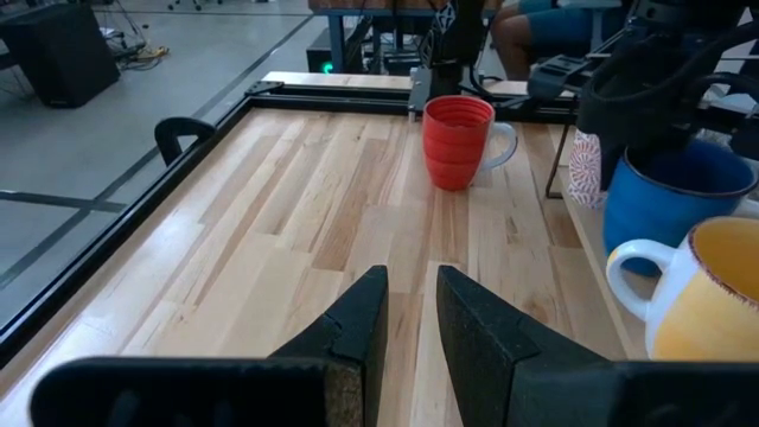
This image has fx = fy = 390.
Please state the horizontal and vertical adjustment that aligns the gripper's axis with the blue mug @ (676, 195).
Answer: 0.203m right; 0.024m down
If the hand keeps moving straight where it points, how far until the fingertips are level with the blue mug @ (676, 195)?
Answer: Approx. 0.169m
